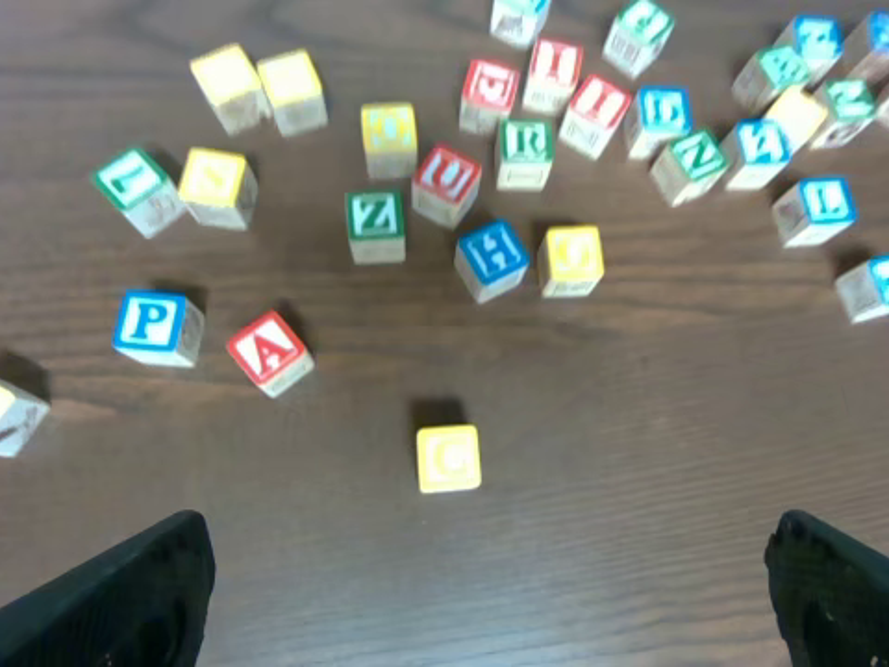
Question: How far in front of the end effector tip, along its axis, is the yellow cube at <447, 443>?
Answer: The approach depth from the fingertips to the yellow cube at <447, 443> is about 171 millimeters.

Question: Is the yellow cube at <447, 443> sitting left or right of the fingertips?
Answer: The yellow cube at <447, 443> lies to the gripper's left.

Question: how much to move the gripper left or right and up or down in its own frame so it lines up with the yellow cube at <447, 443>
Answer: The alignment correction needed for the yellow cube at <447, 443> in the gripper frame is 18 millimeters to the left and 106 millimeters down.

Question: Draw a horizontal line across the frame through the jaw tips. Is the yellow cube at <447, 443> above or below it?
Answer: In the frame, the yellow cube at <447, 443> is above the jaw tips.

